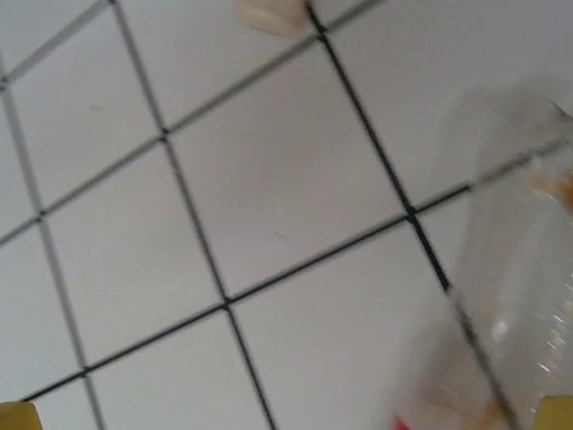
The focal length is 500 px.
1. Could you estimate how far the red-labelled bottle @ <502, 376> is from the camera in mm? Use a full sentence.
Relative to the camera, the red-labelled bottle @ <502, 376> sits at a depth of 198 mm.
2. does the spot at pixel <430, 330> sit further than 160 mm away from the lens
yes
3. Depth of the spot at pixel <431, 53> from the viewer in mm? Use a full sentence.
The camera sees the spot at pixel <431, 53> at a depth of 227 mm.
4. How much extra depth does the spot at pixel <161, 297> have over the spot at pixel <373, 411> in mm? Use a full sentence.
The depth of the spot at pixel <161, 297> minus the depth of the spot at pixel <373, 411> comes out to 49 mm.
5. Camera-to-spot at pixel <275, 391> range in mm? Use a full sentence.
The camera is separated from the spot at pixel <275, 391> by 232 mm.
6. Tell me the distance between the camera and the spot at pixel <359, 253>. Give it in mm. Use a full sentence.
In camera coordinates, the spot at pixel <359, 253> has a depth of 227 mm.
